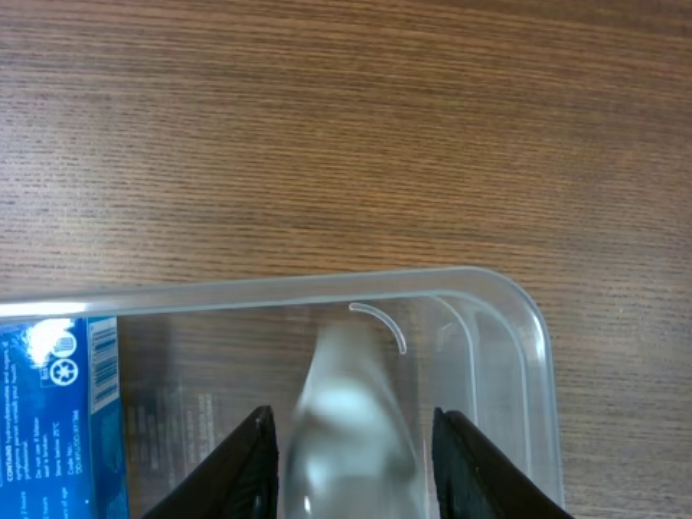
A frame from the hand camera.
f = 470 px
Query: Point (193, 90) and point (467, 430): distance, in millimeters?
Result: 177 millimeters
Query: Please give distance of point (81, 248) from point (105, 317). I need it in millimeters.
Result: 37 millimeters
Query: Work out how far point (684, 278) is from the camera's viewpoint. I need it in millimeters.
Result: 202 millimeters
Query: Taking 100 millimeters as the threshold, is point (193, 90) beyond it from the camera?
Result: yep
